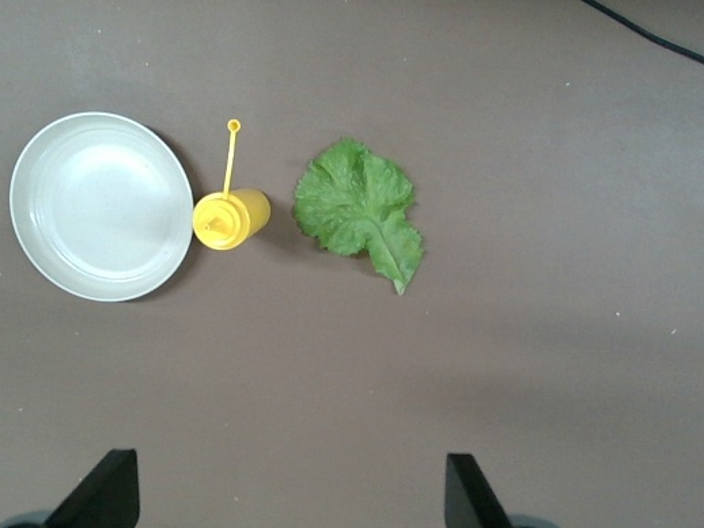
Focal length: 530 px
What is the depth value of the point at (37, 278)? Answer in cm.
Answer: 57.8
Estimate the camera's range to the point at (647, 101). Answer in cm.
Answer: 54.4
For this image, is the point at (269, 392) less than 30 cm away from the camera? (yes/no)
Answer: no
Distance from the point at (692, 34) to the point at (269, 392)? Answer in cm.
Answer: 57.5
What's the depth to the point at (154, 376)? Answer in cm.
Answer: 59.6
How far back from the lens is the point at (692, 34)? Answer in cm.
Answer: 53.3
